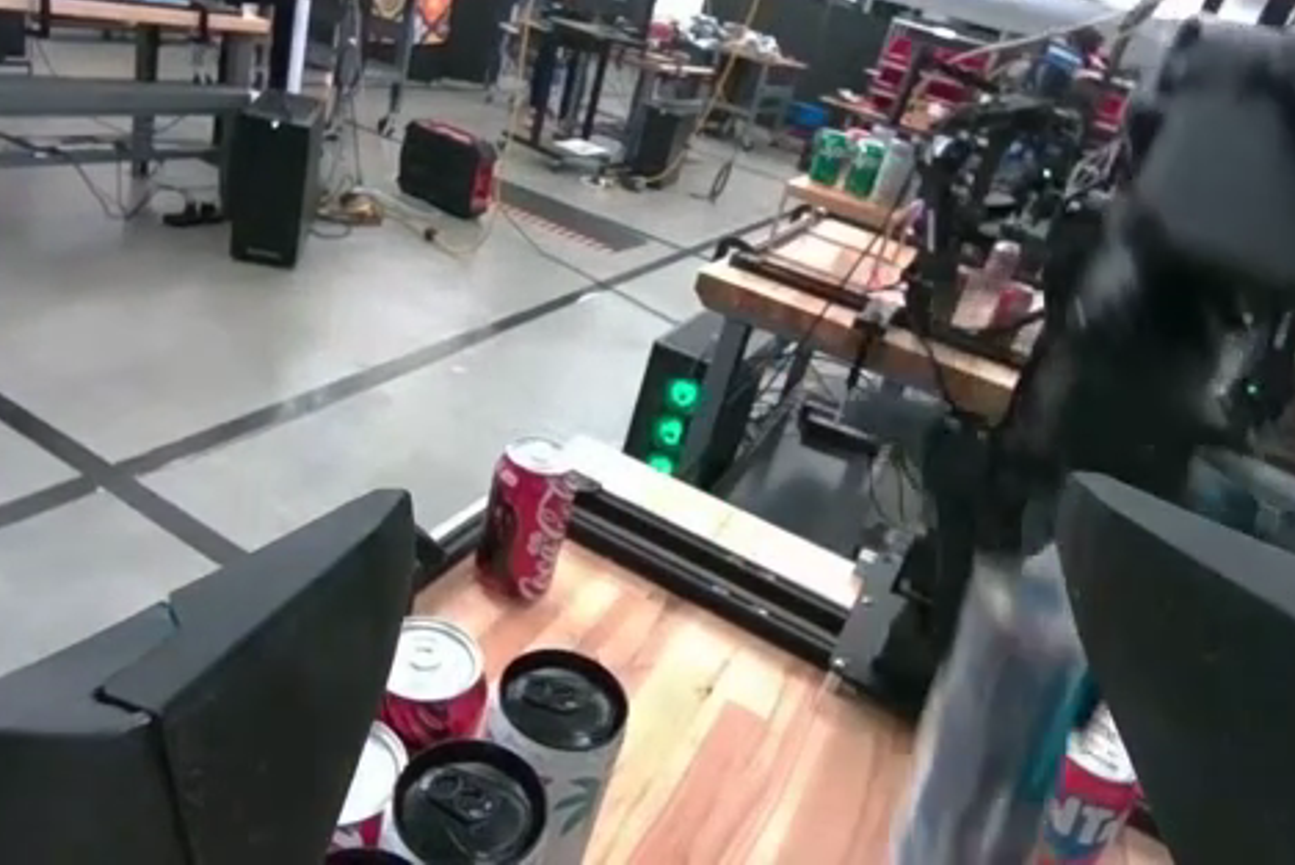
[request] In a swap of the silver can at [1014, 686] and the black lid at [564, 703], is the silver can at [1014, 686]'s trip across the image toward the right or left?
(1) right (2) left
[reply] (2) left
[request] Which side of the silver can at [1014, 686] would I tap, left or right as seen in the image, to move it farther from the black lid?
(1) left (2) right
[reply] (1) left
